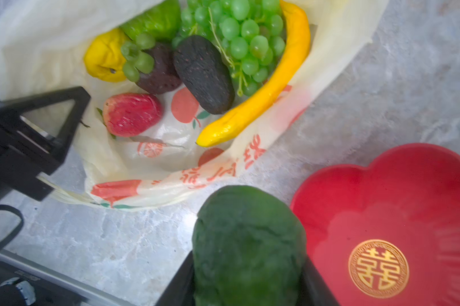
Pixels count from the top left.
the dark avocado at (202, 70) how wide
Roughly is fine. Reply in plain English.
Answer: The dark avocado at (202, 70) is approximately 46 mm in width.
